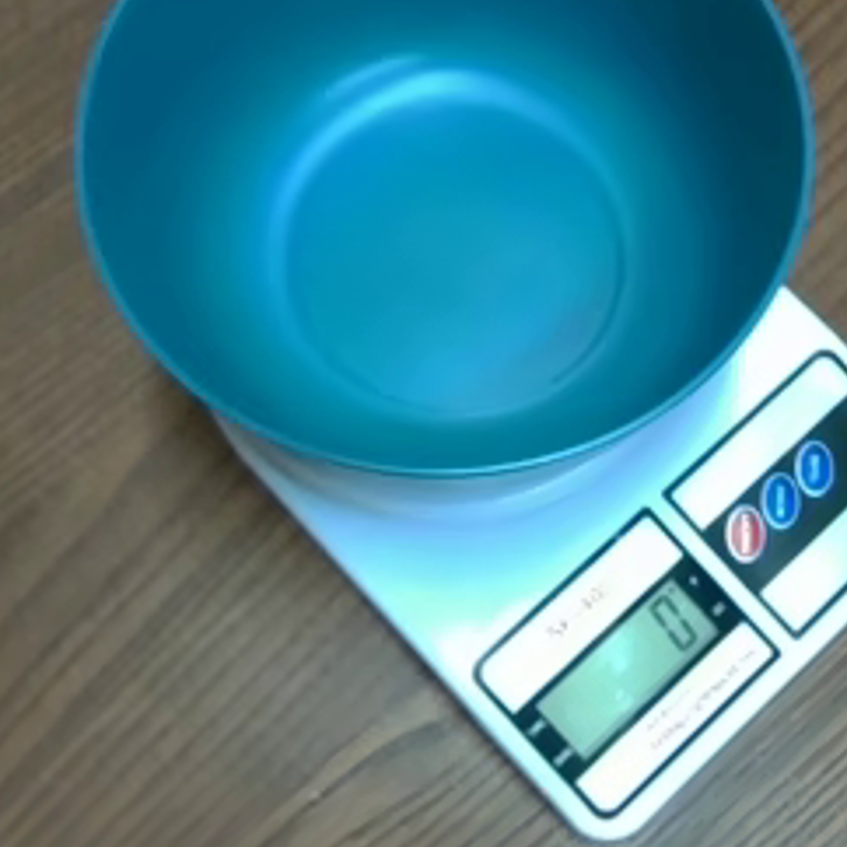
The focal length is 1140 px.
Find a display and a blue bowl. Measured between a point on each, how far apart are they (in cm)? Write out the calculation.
Display: at (638, 659), depth ≈ 31.0 cm
Blue bowl: at (446, 141), depth ≈ 32.3 cm
Difference across the image ≈ 15.5 cm
Depth difference = 32.3 - 31.0 = 1.3 cm
Distance = √(difference across the image² + depth difference²) = √(15.5² + 1.3²) = 15.6 cm
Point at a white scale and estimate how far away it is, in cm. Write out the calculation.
Pixel: (614, 589)
Opposite edges: (415, 647), (803, 304)
Size in pixels = √((803 - 415)² + (647 - 304)²) = 518 px
Actual size ≈ 15.1 cm
Depth = focal length · actual size / size in pixels = 1140 · 15.1 / 518 = 33.2 cm
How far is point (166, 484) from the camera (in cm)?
33.7
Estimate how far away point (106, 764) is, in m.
0.32
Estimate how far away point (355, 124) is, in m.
0.32
